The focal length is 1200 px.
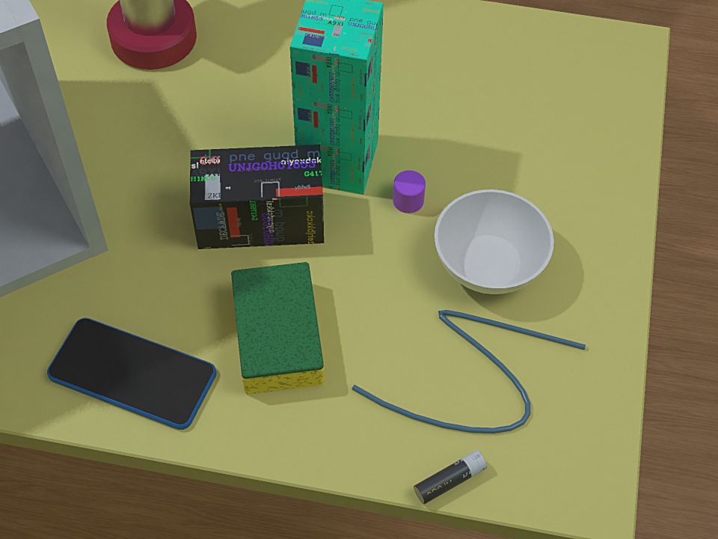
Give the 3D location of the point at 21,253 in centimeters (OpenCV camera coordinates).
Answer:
(-32.4, -1.5, 115.4)

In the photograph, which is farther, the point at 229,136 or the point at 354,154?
the point at 229,136

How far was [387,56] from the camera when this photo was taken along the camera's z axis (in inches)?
51.86

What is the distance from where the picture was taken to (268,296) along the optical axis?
43.57 inches

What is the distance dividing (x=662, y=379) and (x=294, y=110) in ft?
2.976

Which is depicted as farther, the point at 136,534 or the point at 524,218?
the point at 136,534

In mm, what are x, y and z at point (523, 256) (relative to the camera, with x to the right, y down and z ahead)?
(160, -13, 1169)

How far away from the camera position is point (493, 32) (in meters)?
1.338

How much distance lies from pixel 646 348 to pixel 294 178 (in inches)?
14.43

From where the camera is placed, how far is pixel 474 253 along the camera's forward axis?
3.853 ft

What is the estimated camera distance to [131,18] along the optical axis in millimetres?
1266

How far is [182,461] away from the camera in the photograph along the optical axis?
41.64 inches

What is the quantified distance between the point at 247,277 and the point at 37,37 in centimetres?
30.5

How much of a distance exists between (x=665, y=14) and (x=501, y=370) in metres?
1.309

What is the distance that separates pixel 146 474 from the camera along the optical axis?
171.2cm

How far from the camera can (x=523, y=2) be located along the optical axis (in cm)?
222.2

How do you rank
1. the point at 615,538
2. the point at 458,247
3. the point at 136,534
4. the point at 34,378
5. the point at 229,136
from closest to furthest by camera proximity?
the point at 615,538, the point at 34,378, the point at 458,247, the point at 229,136, the point at 136,534
